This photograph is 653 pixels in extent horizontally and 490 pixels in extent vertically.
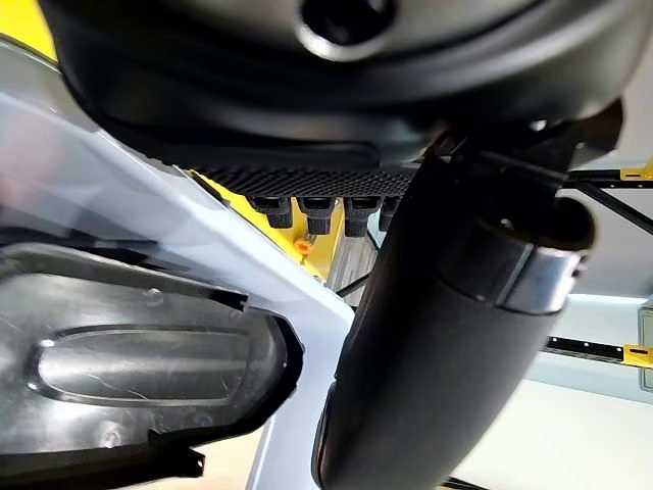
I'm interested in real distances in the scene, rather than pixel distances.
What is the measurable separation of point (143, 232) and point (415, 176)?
21.5 cm

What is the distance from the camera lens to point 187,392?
24.6 cm

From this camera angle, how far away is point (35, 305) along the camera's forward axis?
161 mm

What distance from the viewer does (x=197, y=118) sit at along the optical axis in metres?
0.056

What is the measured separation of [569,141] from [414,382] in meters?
0.060

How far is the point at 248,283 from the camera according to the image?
302mm

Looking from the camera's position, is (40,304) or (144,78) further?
(40,304)

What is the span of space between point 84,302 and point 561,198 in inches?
8.85

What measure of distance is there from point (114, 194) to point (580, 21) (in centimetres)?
21.7

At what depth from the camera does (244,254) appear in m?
0.253

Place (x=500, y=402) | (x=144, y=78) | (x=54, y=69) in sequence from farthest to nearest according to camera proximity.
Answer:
1. (x=54, y=69)
2. (x=500, y=402)
3. (x=144, y=78)

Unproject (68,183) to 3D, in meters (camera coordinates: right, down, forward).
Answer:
(-0.151, -0.042, 0.167)

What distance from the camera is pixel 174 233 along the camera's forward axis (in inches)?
8.58

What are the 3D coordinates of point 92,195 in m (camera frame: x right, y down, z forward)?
(-0.147, -0.037, 0.178)

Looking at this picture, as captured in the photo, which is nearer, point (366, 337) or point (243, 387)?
point (366, 337)

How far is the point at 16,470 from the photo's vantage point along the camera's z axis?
15.9 cm

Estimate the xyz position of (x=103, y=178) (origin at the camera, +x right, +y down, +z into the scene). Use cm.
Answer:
(-13.1, -4.4, 16.7)

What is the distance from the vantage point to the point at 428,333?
71 mm

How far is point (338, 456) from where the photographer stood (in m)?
0.099

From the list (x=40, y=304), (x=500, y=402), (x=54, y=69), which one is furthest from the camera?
(x=40, y=304)

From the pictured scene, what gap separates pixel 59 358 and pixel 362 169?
20.3 centimetres

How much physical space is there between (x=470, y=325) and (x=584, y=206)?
3.2 cm

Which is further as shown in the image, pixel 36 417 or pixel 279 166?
pixel 36 417
